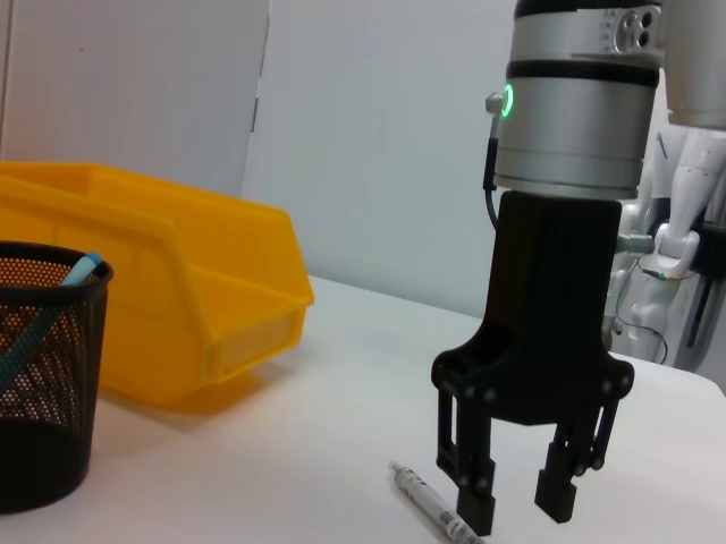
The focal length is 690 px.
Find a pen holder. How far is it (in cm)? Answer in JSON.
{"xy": [51, 323], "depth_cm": 29.7}
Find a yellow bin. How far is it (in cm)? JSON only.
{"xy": [228, 288], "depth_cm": 53.1}
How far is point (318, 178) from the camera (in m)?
0.87
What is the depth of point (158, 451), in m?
0.38
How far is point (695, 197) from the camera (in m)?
1.72
